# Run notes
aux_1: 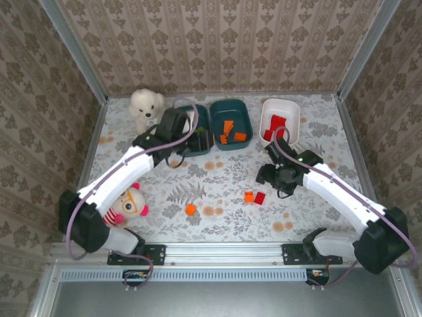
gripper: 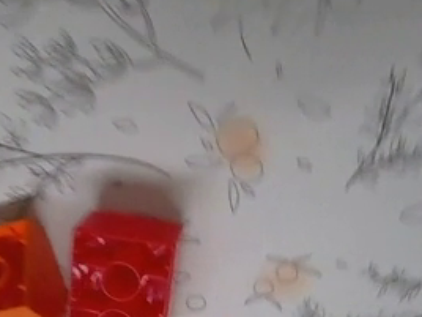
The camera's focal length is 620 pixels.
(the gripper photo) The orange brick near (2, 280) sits 186 millimetres from the camera.
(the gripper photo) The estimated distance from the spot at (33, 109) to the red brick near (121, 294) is 67 millimetres.
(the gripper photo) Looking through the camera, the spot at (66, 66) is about 194 millimetres away.
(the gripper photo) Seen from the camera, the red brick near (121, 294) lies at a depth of 183 millimetres.
